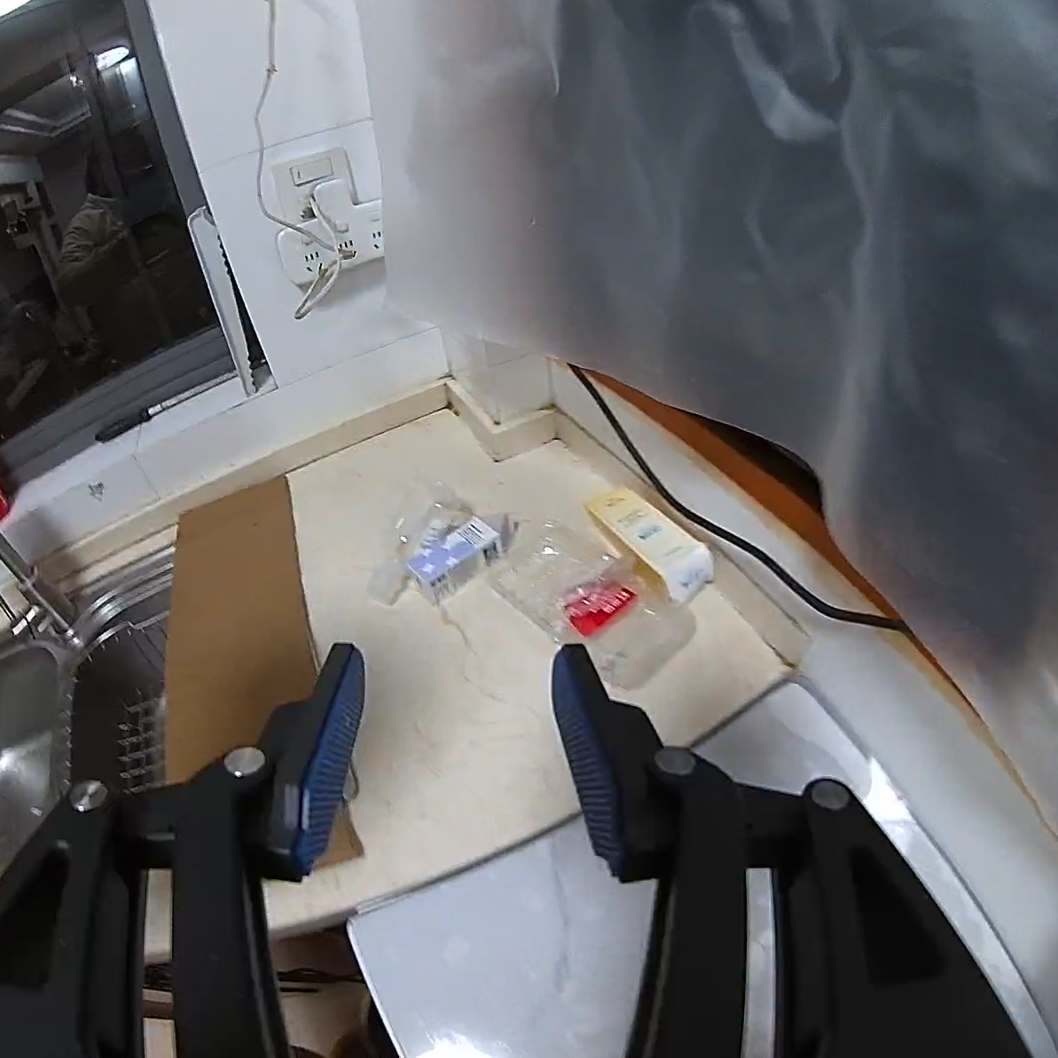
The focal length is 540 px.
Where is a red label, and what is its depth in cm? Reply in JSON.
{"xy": [599, 603], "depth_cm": 42.7}
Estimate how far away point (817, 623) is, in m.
0.33
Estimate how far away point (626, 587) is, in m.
0.43
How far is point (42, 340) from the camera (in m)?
0.60
